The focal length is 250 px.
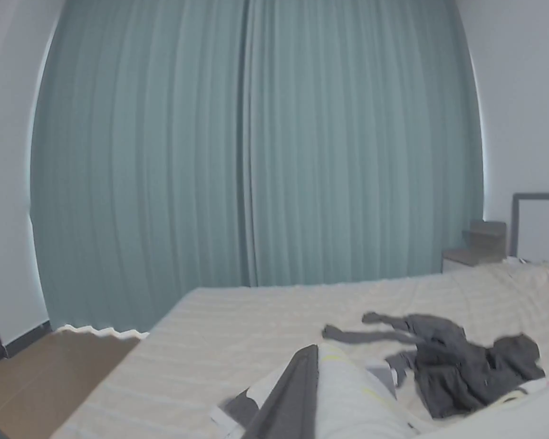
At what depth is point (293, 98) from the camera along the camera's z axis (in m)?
1.376

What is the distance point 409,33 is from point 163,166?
6.228ft

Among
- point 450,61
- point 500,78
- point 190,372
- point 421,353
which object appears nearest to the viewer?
point 421,353

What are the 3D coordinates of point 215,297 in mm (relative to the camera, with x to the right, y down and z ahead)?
(-274, 351, 1092)

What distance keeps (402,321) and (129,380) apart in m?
0.802

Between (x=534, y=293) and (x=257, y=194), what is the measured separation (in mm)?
1448

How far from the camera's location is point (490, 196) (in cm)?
135.7

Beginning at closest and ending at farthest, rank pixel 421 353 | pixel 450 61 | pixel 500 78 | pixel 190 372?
pixel 421 353 → pixel 190 372 → pixel 500 78 → pixel 450 61

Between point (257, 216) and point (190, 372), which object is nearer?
point (190, 372)

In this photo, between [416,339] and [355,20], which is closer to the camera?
[416,339]

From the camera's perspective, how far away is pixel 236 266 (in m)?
1.431

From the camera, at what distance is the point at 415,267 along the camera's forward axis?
1.460 m

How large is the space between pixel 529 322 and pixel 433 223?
1033mm

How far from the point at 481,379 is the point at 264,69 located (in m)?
1.662

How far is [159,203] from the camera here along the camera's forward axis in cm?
142.8

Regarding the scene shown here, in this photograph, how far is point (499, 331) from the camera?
51.4 centimetres

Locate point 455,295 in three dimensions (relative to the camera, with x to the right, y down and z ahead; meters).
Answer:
(0.752, 0.328, 0.830)

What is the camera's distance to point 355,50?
4.436 feet

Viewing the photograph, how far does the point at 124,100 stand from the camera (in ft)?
4.494

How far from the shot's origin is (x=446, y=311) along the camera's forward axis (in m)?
0.721

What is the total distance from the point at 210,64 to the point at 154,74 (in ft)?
1.191

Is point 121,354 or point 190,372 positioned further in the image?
point 121,354

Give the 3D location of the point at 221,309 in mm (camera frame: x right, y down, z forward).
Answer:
(-220, 357, 955)
